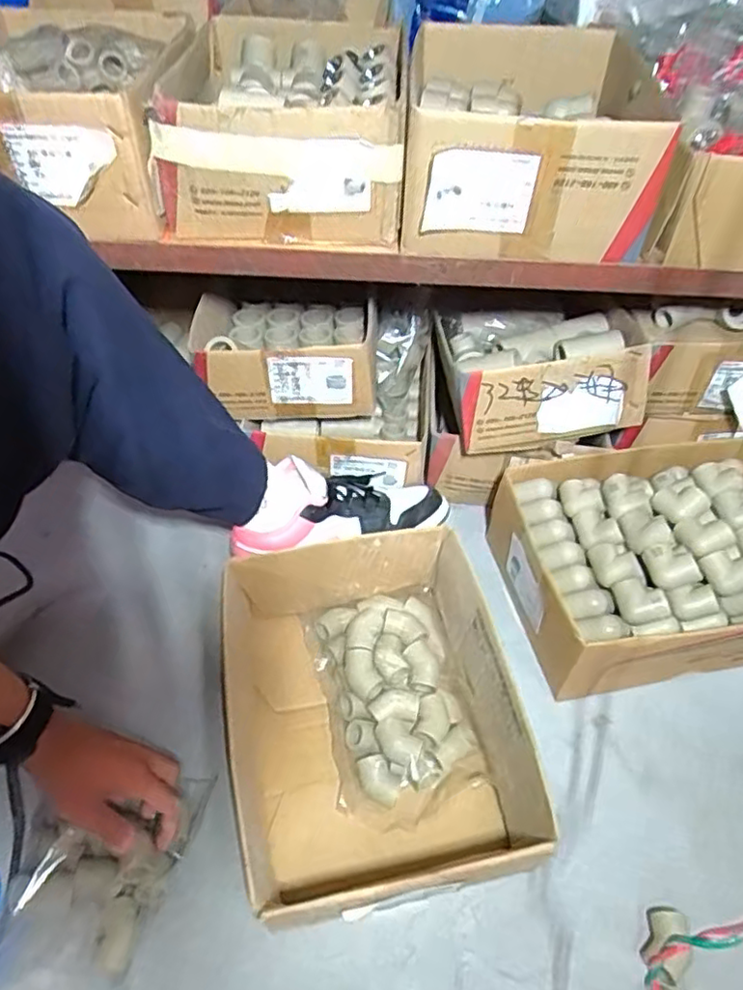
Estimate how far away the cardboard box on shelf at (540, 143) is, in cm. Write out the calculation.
Opposite edges: (406, 142), (678, 142)
Real span ≈ 28.0 cm
Span in the image = 678 - 406 = 272 px
Focal length ≈ 640 px
Depth = focal length · real span / span in the image = 640 · 28.0 / 272 = 65.9 cm
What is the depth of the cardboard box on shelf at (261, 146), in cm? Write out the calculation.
Opposite edges: (148, 129), (405, 129)
Real span ≈ 26.9 cm
Span in the image = 405 - 148 = 257 px
Depth = focal length · real span / span in the image = 640 · 26.9 / 257 = 67.0 cm
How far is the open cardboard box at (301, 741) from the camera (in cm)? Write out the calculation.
Opposite edges: (338, 542), (399, 898)
Real span ≈ 32.5 cm
Span in the image = √((399 - 338)² + (898 - 542)²) = 361 px
Depth = focal length · real span / span in the image = 640 · 32.5 / 361 = 57.6 cm
